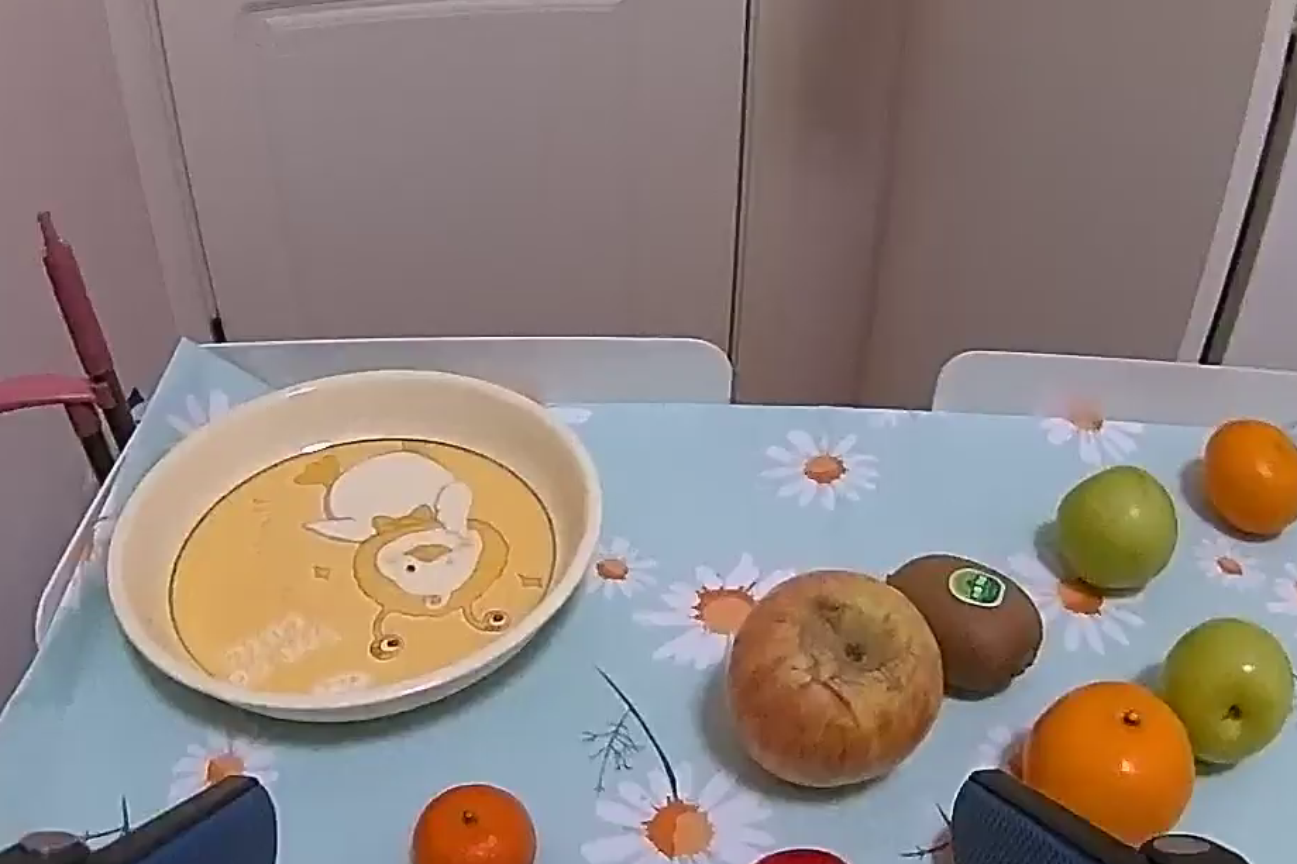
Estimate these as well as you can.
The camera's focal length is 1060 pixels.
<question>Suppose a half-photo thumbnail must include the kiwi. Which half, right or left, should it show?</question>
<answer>Right</answer>
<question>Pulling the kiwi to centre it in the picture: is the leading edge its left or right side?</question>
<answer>Left</answer>
